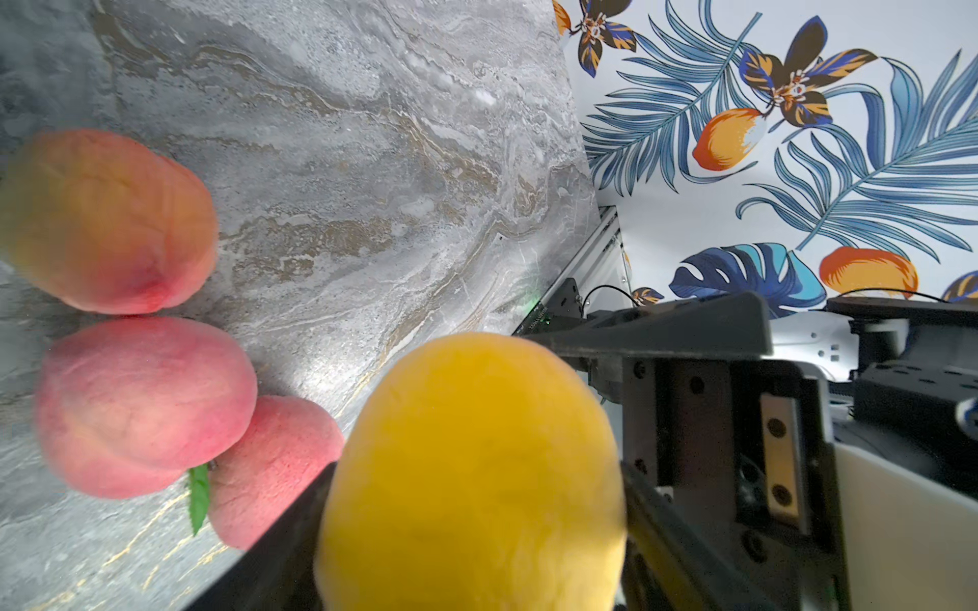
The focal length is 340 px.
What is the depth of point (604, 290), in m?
0.586
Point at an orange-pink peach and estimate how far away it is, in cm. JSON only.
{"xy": [147, 387], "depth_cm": 13.6}
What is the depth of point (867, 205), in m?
0.433
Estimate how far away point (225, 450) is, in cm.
17.8
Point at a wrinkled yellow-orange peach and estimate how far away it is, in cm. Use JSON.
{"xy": [107, 213], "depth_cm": 12.9}
